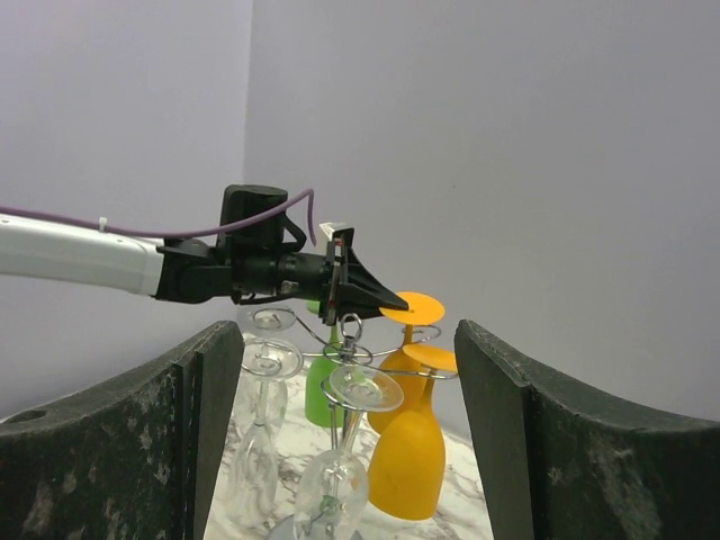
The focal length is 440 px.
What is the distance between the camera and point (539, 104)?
27.93 inches

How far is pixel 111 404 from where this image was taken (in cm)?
7.9

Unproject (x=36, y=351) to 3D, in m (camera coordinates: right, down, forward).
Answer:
(-0.614, 0.147, 0.817)

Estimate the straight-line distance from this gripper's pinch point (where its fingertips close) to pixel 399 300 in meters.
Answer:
0.363

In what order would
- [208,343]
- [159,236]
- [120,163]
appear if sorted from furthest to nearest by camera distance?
[120,163]
[159,236]
[208,343]

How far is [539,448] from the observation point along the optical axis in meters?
0.077

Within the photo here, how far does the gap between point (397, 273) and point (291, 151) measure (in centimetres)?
38.1

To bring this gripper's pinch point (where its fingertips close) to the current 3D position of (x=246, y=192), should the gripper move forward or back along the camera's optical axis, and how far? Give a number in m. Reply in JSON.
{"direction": "forward", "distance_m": 0.323}

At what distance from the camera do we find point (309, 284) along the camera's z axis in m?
0.502

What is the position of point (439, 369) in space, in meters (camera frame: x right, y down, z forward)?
(0.075, 0.096, 0.438)

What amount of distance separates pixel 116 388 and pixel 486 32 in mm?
816

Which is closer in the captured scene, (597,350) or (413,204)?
(597,350)

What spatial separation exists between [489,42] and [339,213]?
44.1 cm

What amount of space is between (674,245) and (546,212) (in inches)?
7.46

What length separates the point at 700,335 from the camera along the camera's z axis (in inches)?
25.69

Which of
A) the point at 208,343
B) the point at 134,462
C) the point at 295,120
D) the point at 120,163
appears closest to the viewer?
the point at 134,462

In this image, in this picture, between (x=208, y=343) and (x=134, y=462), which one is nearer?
(x=134, y=462)

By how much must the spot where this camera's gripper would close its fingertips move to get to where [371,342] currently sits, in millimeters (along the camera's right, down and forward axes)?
(24, 136, 845)

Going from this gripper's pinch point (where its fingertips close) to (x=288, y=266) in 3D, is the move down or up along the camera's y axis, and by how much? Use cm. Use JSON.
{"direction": "up", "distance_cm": 2.8}

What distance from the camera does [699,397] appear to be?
669 mm

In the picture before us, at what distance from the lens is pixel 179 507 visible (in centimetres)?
9.9

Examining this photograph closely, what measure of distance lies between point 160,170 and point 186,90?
178 mm

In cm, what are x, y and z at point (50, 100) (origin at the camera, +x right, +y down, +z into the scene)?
(-52.5, -28.9, 72.9)

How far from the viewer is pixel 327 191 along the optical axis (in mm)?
982

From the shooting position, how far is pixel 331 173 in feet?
3.170

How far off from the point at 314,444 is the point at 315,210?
1.646 feet

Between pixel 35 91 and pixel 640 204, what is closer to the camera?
pixel 640 204
